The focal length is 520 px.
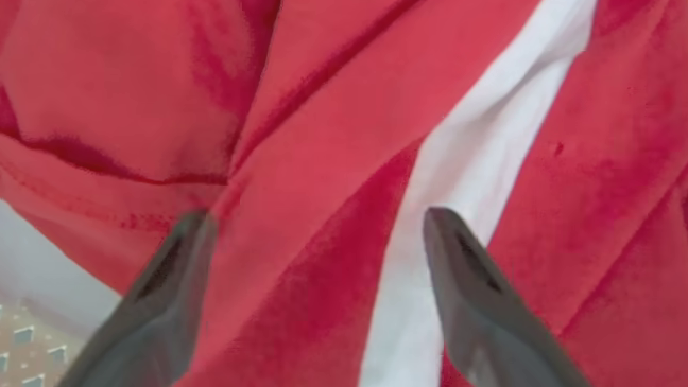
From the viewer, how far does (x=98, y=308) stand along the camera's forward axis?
0.18 m

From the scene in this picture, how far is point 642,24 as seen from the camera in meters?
0.14

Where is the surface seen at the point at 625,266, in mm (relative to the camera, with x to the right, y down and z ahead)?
(74, 19, 140)

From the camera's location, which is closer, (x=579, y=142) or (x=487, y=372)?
(x=487, y=372)

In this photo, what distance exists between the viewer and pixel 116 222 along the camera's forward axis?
0.450ft

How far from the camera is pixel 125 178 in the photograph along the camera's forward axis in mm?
131

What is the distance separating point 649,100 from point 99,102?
14.5 centimetres

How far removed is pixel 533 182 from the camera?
14.0 cm

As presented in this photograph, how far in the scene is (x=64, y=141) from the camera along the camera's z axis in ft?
0.43

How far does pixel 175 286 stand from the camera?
8.2cm

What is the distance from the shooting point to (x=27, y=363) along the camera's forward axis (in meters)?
0.16

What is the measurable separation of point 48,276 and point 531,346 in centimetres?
16.5

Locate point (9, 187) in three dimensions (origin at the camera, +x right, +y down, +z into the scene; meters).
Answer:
(-0.099, -0.002, 0.145)

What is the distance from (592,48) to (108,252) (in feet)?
0.48

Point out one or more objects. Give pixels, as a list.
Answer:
- bright red soft clothing (371, 45)

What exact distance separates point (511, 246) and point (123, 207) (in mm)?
103
